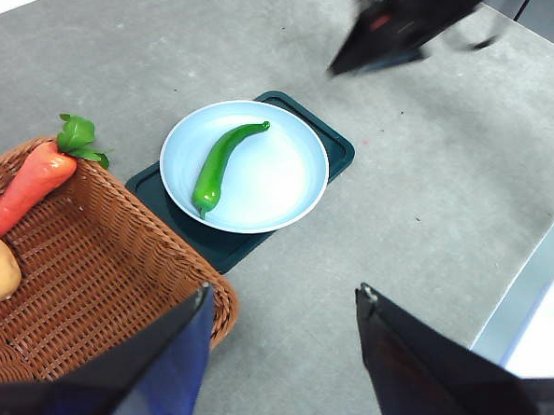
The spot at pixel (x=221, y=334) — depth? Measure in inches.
14.2

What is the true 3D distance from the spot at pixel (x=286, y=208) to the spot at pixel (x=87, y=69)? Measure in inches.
13.8

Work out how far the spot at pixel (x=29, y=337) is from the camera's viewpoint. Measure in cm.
39.0

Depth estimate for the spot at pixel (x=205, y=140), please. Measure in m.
0.544

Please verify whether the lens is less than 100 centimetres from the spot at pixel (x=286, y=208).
Yes

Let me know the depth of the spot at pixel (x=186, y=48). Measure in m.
0.650

